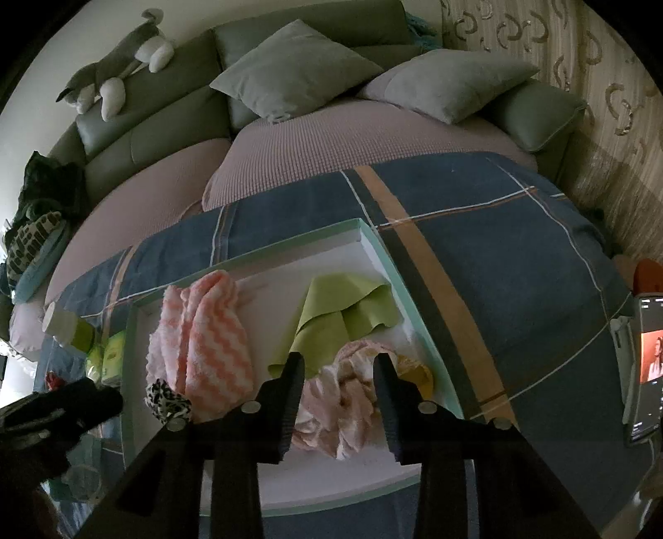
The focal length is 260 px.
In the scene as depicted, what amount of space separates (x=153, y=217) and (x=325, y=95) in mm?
537

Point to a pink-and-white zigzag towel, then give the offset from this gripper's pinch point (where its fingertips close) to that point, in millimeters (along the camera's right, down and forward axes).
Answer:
(203, 340), offset (-102, 0, 45)

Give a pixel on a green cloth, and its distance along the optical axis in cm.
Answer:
(340, 319), 19.9 cm

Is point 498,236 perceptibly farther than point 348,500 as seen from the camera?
Yes

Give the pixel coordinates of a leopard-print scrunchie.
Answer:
(166,400)

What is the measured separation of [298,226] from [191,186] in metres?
0.386

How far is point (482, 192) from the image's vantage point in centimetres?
27.9

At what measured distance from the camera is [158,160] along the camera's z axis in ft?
2.188

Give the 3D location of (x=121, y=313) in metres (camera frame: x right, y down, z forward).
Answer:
(-0.298, 0.029, 0.261)

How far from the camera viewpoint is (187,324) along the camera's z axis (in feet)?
0.602

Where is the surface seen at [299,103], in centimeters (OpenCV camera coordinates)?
(-9.4, -48.8, 52.4)

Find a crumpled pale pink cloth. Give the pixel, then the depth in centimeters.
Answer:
(344, 406), 14.5 centimeters

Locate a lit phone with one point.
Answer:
(647, 365)

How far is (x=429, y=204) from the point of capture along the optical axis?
28.1cm

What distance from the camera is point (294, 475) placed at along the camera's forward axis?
0.493 ft

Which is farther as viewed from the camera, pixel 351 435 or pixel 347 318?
pixel 347 318

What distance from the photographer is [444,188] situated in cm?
29.6

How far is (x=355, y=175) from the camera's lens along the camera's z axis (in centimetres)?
34.7

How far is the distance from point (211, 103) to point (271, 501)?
1.028 meters

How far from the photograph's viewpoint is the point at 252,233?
29.9 centimetres

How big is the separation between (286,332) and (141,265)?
0.932 feet

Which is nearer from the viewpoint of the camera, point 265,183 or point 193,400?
point 193,400
